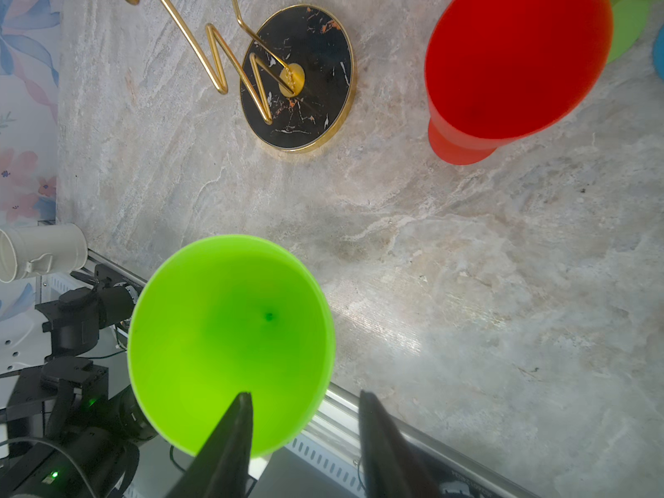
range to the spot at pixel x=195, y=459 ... 2.5 inches.
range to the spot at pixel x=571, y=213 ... 11.9 inches.
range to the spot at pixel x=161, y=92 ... 16.7 inches.
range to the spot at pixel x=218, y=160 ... 16.1 inches.
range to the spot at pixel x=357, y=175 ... 14.0 inches.
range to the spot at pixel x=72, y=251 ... 19.7 inches.
